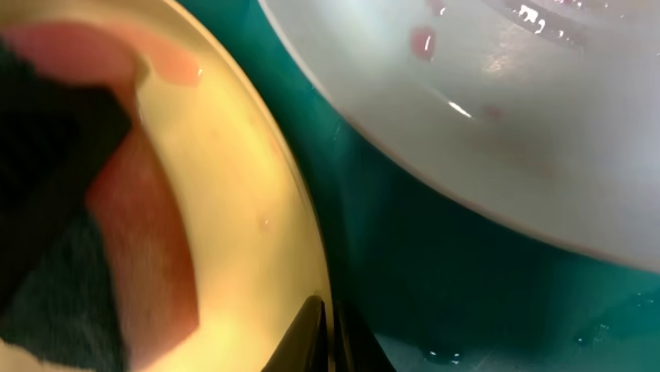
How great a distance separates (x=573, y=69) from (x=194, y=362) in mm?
130

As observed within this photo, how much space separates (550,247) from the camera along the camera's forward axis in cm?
8.6

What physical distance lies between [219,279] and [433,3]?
9.4 centimetres

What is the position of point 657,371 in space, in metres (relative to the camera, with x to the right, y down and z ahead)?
(0.073, 0.041, 0.083)

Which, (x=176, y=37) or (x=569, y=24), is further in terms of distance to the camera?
(x=176, y=37)

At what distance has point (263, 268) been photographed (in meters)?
0.10

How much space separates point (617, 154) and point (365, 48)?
2.32 inches

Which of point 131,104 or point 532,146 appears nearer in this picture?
point 532,146

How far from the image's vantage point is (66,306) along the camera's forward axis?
3.89 inches

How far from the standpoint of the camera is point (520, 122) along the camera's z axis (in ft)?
0.27

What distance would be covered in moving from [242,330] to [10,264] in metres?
0.06

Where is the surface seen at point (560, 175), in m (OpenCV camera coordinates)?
(0.050, -0.002, 0.079)

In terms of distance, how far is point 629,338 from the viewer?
0.08 meters

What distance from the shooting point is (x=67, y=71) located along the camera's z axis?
105mm

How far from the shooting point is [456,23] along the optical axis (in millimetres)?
84

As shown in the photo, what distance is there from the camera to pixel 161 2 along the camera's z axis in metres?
0.10

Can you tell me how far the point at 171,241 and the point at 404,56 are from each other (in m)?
0.08

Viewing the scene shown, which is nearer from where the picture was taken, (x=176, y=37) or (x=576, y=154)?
(x=576, y=154)

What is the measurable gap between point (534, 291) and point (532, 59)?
5.4cm

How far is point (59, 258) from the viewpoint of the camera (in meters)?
0.09

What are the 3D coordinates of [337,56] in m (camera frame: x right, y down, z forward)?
(0.002, -0.031, 0.089)
